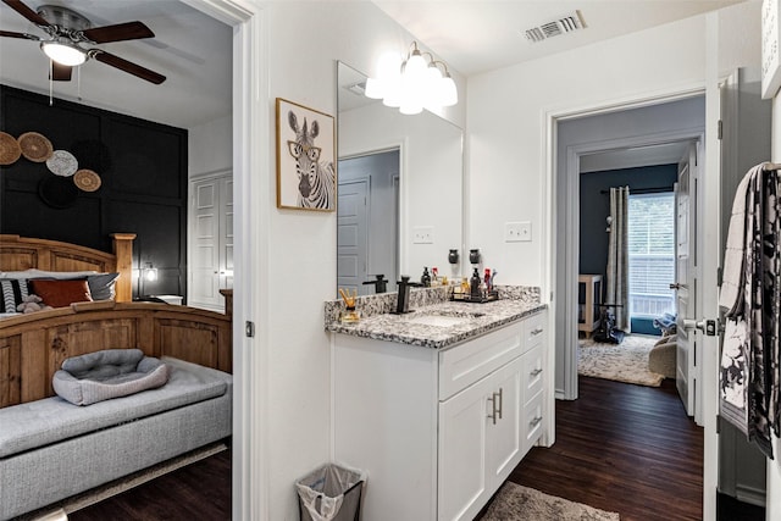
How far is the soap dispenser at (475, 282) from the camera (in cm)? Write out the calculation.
Opposite edges: (475, 267), (475, 300)
Real size ~ 20.5 cm
Size in the image = 300 - 267 = 33 px
Focal length ~ 420 px
Depth = focal length * real size / size in the image = 420 * 20.5 / 33 = 260.9 cm
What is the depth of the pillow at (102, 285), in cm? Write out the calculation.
Opposite edges: (87, 279), (117, 279)
Real size ~ 28.2 cm
Size in the image = 117 - 87 = 30 px
Depth = focal length * real size / size in the image = 420 * 28.2 / 30 = 394.8 cm
